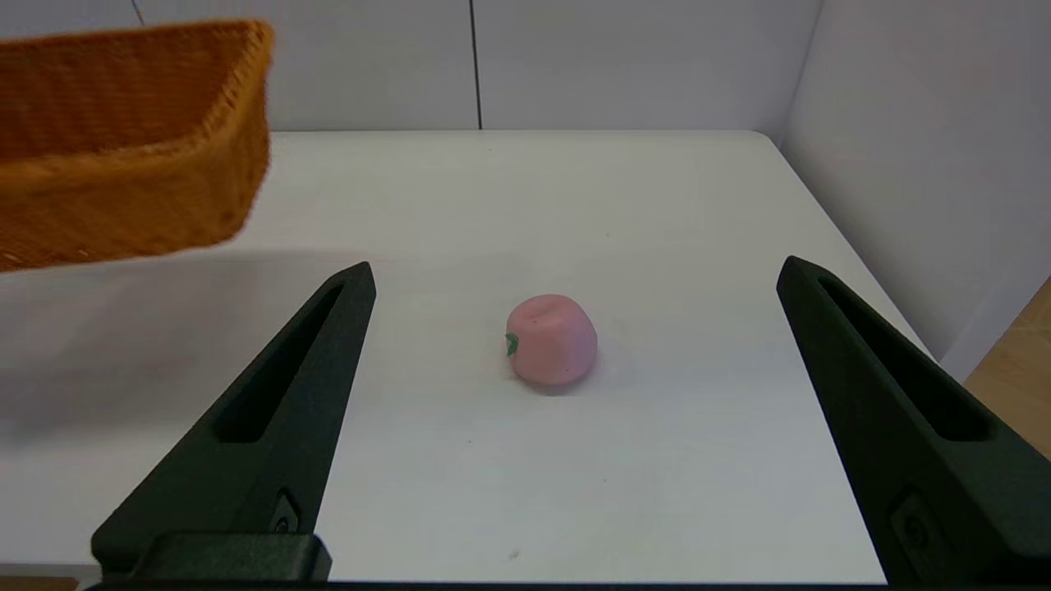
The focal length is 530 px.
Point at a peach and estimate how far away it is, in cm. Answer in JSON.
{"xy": [553, 339], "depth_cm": 32.6}
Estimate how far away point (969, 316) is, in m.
0.379
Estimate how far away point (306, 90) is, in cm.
65.8
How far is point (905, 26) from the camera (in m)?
0.446
